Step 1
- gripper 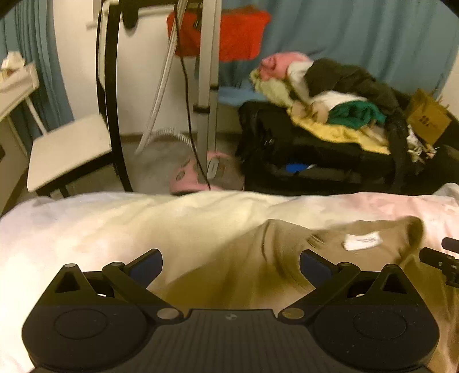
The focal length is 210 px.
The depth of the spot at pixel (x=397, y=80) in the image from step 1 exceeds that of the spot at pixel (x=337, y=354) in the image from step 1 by eighty-six centimetres.
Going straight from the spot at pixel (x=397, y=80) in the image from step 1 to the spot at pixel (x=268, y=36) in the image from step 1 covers eighty-seven centimetres.
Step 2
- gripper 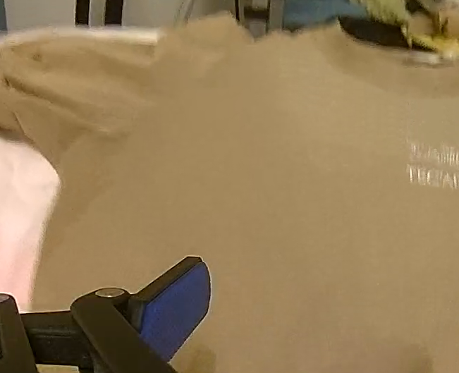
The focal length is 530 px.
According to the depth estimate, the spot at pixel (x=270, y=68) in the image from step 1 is seventy-eight centimetres from the camera.
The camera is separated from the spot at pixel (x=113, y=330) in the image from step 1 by five centimetres.
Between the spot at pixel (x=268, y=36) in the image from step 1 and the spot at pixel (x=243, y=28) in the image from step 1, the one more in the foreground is the spot at pixel (x=243, y=28) in the image from step 1.
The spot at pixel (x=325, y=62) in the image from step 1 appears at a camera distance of sixty-one centimetres.
